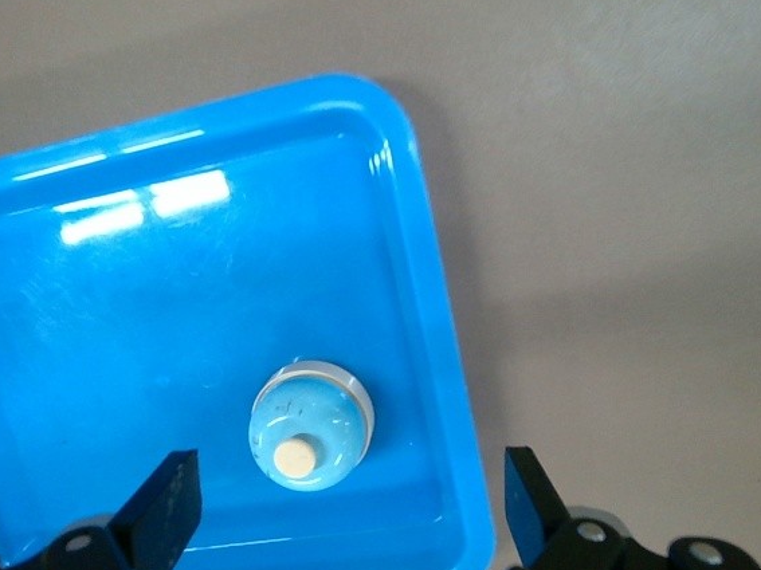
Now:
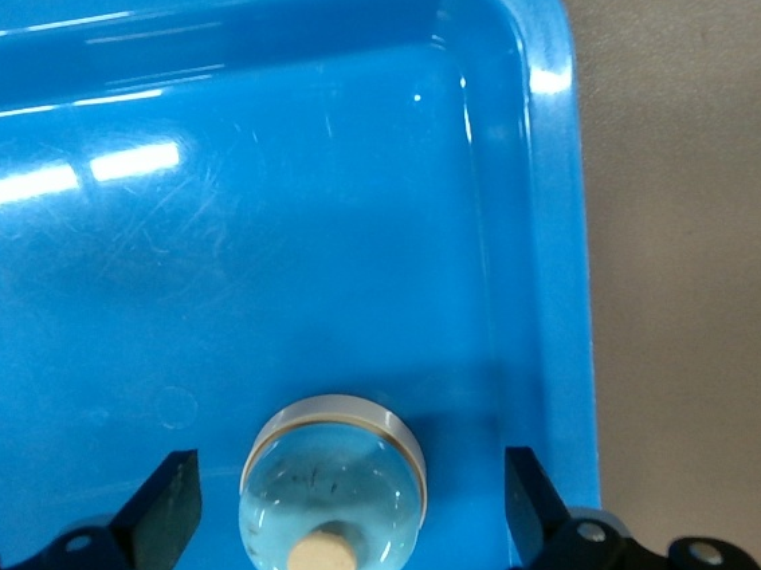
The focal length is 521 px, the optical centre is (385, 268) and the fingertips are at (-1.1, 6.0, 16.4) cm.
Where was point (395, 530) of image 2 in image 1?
[346, 445]
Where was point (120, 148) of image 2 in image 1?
[168, 211]
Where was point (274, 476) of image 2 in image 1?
[266, 408]
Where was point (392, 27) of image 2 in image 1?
[317, 127]
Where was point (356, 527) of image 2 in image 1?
[317, 438]
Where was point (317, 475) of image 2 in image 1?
[290, 405]
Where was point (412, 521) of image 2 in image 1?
[358, 439]
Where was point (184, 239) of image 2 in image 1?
[208, 265]
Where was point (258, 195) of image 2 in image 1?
[252, 233]
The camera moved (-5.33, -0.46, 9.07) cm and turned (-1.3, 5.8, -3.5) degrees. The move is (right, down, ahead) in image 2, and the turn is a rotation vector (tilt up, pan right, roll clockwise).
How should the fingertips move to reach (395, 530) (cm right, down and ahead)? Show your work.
In image 1: (346, 445)
Lens distortion: small
Corrected for the turn = (346, 445) rotated by (1.3, -5.8, 3.5) degrees = (282, 430)
Shift in x = 282 - 395 = -113 px
Pixels from centre = 282 - 385 = -103 px
Depth = (focal length * move right - pixels from centre * move ahead) / shift = (521 * (-5.33) - (-103) * 9.07) / (-113) = (-2776.93 - (-934.21)) / (-113) = -1842.72 / (-113) = 16.3 cm
Right of the camera = (x - centre x) * depth / focal length = (395 - 385) * 16.3 / 521 = 0.3 cm
Down from the camera = (y - centre y) * depth / focal length = (530 - 268) * 16.3 / 521 = 8.2 cm
From the fingertips = (right, down, depth) - fingertips = (0.3, 8.2, 16.3) - (-1.1, 6.0, 16.4) = (1.4, 2.2, -0.1) cm
Between the fingers? no
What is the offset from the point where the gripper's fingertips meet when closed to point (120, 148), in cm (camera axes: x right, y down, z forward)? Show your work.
In image 1: (168, 211)
Lens distortion: small
Corrected for the turn = (168, 211) rotated by (1.3, -5.8, 3.5) degrees = (107, 180)
Shift in y = 180 - 148 = 32 px
Pixels from centre = 180 - 268 = -88 px
Depth = (focal length * move down - pixels from centre * move ahead) / shift = (521 * (-0.46) - (-88) * 9.07) / 32 = (-239.66 - (-798.16)) / 32 = 558.5 / 32 = 17.5 cm
Right of the camera: about -9.1 cm
Down from the camera: about -4.1 cm
From the fingertips = (right, down, depth) - fingertips = (-9.1, -4.1, 17.5) - (-1.1, 6.0, 16.4) = (-8.0, -10.1, 1.1) cm
Between the fingers? no
